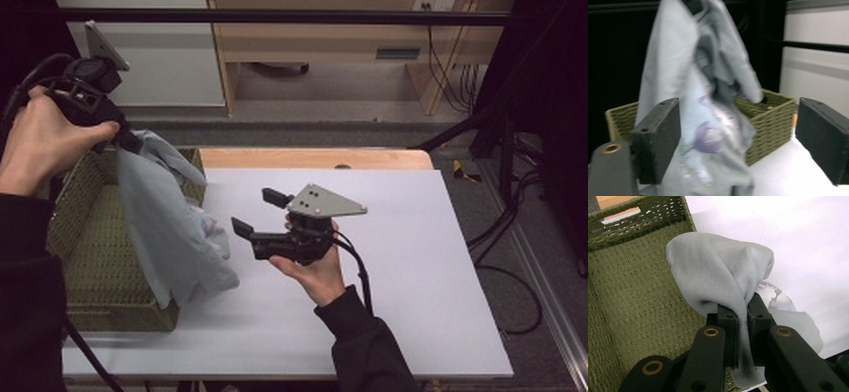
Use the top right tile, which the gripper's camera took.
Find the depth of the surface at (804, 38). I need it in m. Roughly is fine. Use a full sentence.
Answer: The photo places the surface at (804, 38) at a depth of 1.5 m.
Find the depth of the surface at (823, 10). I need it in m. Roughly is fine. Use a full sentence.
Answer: The photo places the surface at (823, 10) at a depth of 1.3 m.
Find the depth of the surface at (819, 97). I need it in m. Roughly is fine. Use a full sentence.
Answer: The photo places the surface at (819, 97) at a depth of 1.5 m.
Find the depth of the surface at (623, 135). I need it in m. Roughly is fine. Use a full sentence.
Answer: The photo places the surface at (623, 135) at a depth of 0.5 m.
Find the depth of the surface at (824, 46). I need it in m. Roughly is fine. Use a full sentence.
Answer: The photo places the surface at (824, 46) at a depth of 1.1 m.
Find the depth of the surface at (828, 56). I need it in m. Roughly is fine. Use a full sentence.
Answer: The photo places the surface at (828, 56) at a depth of 1.4 m.
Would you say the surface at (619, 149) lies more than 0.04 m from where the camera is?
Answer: yes
